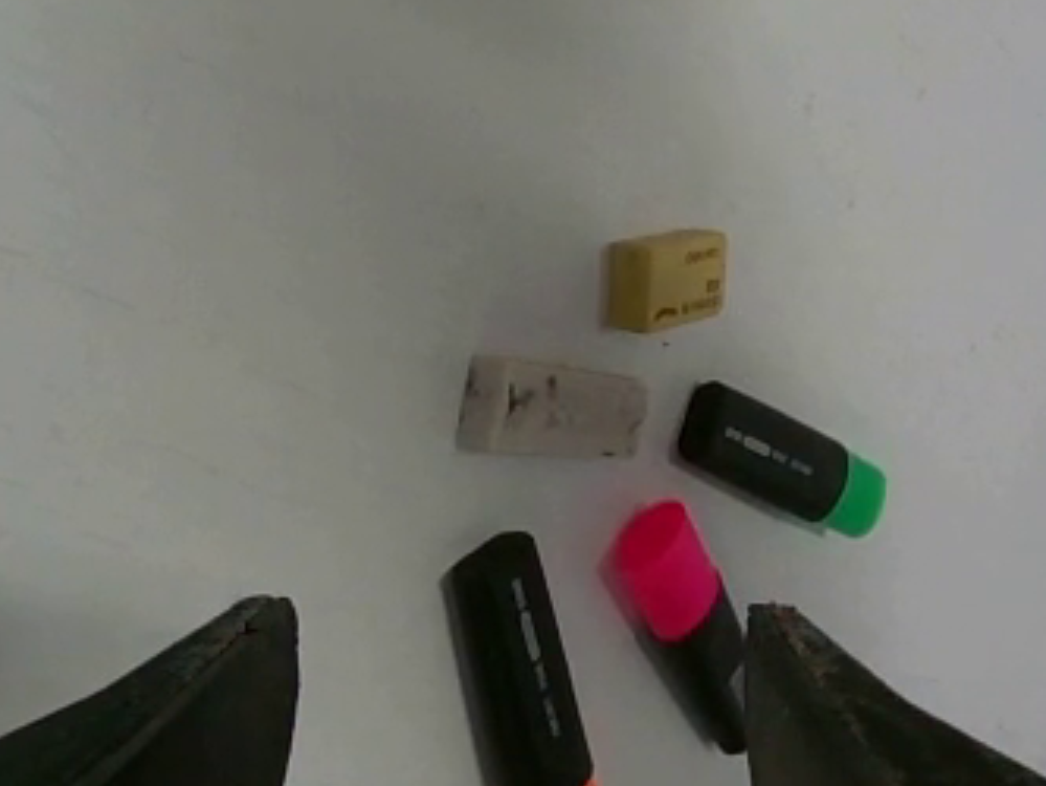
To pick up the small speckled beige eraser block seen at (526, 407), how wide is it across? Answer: Around 0.8 inches.
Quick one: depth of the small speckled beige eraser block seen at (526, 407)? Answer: Around 11.0 inches.
